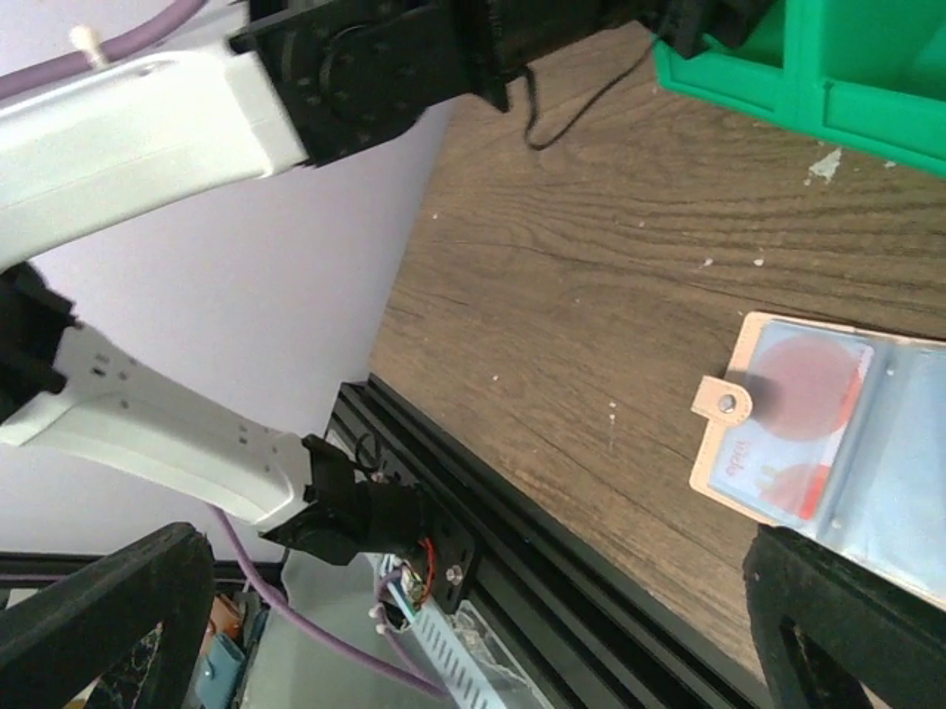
Q1. The distance from the gripper fingertips to the card holder at (822, 446) is what?
A1. 0.237 metres

